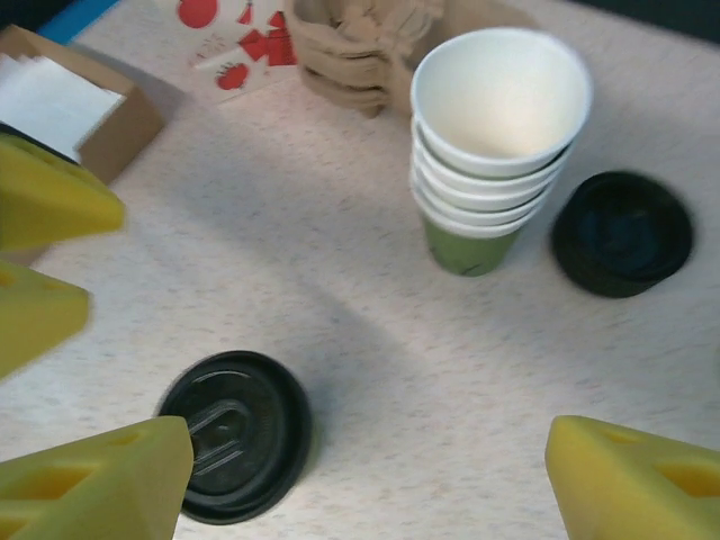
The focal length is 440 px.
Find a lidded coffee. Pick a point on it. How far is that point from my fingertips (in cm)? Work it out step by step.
Where the fingertips would meet: at (368, 438), depth: about 9.3 cm
Lidded coffee: at (236, 434), depth: about 22.3 cm
Forward = object depth - fingertip depth = 22.3 - 9.3 = 13.0 cm
Right of the fingertips: about -6.5 cm
Down from the fingertips: about 4.7 cm
Distance = sqrt(forward^2 + right^2 + down^2) = sqrt(13.0^2 + (-6.5)^2 + 4.7^2) = 15.3 cm
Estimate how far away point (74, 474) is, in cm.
7.0
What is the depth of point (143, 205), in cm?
44.3
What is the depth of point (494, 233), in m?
0.273
